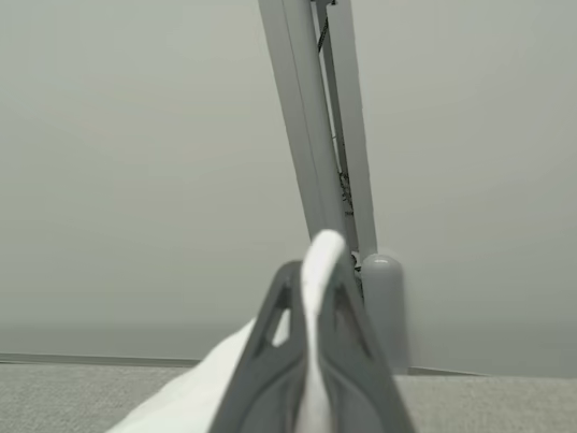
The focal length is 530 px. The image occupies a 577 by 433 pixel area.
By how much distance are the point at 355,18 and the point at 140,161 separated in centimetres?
22.4

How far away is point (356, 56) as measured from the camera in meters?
0.391

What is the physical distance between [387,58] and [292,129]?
0.094 m

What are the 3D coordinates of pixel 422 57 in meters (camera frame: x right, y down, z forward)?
(0.097, -0.115, 0.380)

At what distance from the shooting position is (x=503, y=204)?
42.4 centimetres

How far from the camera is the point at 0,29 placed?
0.435 metres

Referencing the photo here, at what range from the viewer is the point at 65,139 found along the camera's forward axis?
48.0cm

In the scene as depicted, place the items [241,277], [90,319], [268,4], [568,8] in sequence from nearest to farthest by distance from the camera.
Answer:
1. [568,8]
2. [268,4]
3. [241,277]
4. [90,319]

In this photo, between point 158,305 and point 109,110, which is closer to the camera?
point 109,110

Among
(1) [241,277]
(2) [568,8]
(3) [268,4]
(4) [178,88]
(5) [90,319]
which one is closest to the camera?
(2) [568,8]

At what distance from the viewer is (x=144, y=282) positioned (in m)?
0.557

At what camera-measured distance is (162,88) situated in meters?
0.435

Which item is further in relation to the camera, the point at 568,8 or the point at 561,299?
the point at 561,299

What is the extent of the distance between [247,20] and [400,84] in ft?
0.397

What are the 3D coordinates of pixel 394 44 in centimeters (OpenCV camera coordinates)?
(7.6, -12.3, 38.0)

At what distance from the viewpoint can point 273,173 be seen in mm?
458

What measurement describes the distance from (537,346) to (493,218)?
160mm

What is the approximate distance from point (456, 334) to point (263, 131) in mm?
276

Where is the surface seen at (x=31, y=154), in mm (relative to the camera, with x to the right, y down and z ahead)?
(-235, -57, 497)

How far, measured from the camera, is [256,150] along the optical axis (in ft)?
1.477

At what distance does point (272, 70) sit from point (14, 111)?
236mm

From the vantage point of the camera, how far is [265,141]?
1.452ft

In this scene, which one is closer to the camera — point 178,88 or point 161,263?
point 178,88
